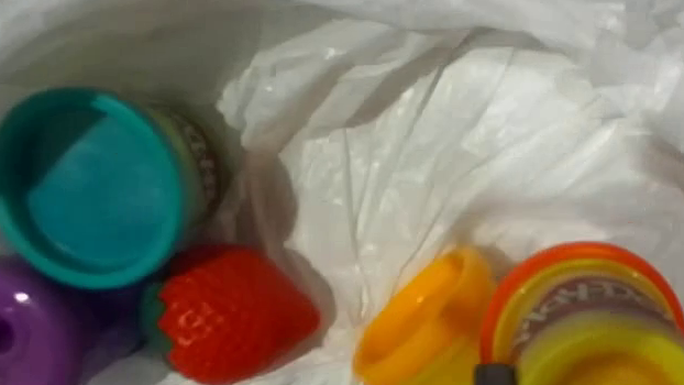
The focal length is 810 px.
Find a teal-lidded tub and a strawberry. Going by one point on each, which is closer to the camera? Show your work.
Teal-lidded tub: at (95, 186), depth ≈ 20.5 cm
Strawberry: at (238, 315), depth ≈ 22.7 cm
Compare the depths: 20.5 < 22.7
Closer to the camera: teal-lidded tub
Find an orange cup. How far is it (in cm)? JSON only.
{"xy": [421, 318], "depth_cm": 20.2}
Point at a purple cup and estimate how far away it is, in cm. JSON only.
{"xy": [2, 340], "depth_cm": 21.4}
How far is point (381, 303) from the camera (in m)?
0.258
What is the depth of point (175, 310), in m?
0.224
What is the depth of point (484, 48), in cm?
23.2
